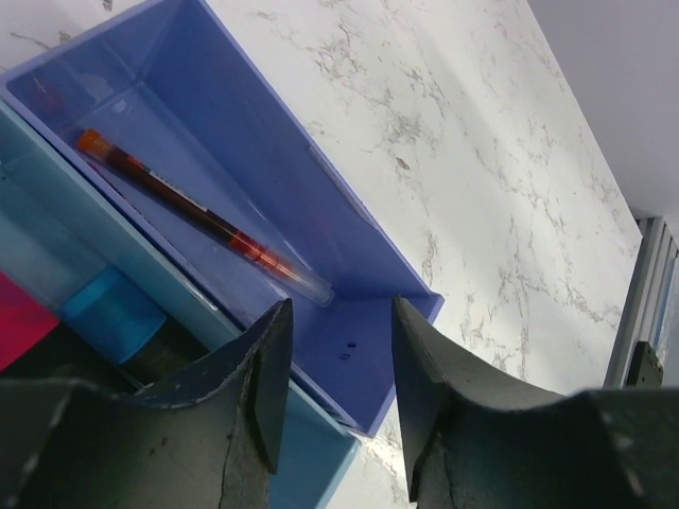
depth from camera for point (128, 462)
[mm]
approximately 46 millimetres
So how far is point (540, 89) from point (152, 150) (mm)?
approximately 393 millimetres
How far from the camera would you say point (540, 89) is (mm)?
approximately 426 millimetres
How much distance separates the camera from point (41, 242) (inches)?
approximately 6.6 inches
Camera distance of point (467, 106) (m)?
approximately 0.349 metres
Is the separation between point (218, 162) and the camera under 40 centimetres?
yes
